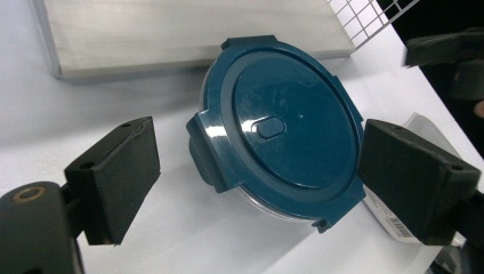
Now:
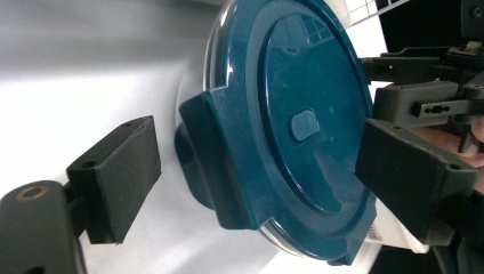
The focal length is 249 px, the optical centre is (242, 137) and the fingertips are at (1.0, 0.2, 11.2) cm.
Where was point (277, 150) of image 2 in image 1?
[248, 144]
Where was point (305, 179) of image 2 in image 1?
[274, 159]
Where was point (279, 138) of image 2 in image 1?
[248, 136]
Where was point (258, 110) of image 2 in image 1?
[232, 121]
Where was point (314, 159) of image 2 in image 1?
[281, 148]
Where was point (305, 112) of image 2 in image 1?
[271, 119]
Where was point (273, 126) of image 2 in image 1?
[243, 129]
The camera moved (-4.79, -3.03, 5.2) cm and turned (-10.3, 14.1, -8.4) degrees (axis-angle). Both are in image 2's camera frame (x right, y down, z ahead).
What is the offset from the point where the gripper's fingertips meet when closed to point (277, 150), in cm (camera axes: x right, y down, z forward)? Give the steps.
Match in image 1: (248, 144)
Lens distortion: small
Without the rotation = (248, 144) rotated by (10.3, -14.1, 8.4) degrees = (188, 95)
Parallax in x = 188 - 277 = -89 px
Pixels from centre = 188 - 242 = -54 px
Depth = (focal length * move right - pixels from centre * move ahead) / parallax = (249 * (-4.79) - (-54) * 5.2) / (-89) = (-1192.71 - (-280.8)) / (-89) = -911.91 / (-89) = 10.2 cm
Right of the camera = (x - centre x) * depth / focal length = (277 - 242) * 10.2 / 249 = 1.4 cm
Down from the camera = (y - centre y) * depth / focal length = (150 - 137) * 10.2 / 249 = 0.5 cm
From the fingertips = (right, down, depth) - fingertips = (1.4, 0.5, 10.2) - (1.0, 0.2, 11.2) = (0.4, 0.3, -1.0) cm
Between the fingers? yes
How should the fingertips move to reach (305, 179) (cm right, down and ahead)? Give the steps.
Match in image 1: (274, 159)
Lens distortion: small
Without the rotation = (274, 159) rotated by (10.3, -14.1, 8.4) degrees = (212, 114)
Parallax in x = 212 - 305 = -93 px
Pixels from centre = 212 - 242 = -30 px
Depth = (focal length * move right - pixels from centre * move ahead) / parallax = (249 * (-4.79) - (-30) * 5.2) / (-93) = (-1192.71 - (-156)) / (-93) = -1036.71 / (-93) = 11.1 cm
Right of the camera = (x - centre x) * depth / focal length = (305 - 242) * 11.1 / 249 = 2.8 cm
Down from the camera = (y - centre y) * depth / focal length = (179 - 137) * 11.1 / 249 = 1.9 cm
From the fingertips = (right, down, depth) - fingertips = (2.8, 1.9, 11.1) - (1.0, 0.2, 11.2) = (1.8, 1.7, -0.1) cm
Between the fingers? maybe
